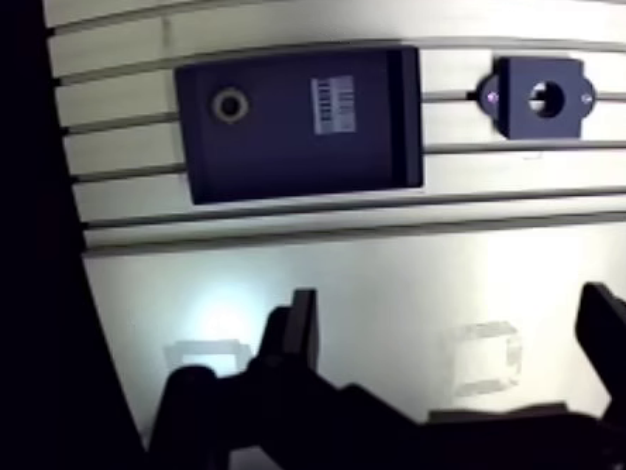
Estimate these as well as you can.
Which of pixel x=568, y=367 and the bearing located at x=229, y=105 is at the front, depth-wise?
The bearing located at x=229, y=105.
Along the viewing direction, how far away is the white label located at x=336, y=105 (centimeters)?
Approx. 47.1 cm.
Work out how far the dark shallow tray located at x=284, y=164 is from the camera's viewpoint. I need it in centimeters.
Approx. 49.4 cm.
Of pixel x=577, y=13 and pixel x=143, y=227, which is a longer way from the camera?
Pixel x=143, y=227.
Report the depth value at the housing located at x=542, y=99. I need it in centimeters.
Approx. 46.7 cm.
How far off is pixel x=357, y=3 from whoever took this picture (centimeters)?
Approx. 44.2 cm.
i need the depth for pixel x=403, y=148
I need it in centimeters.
Approx. 46.9 cm.
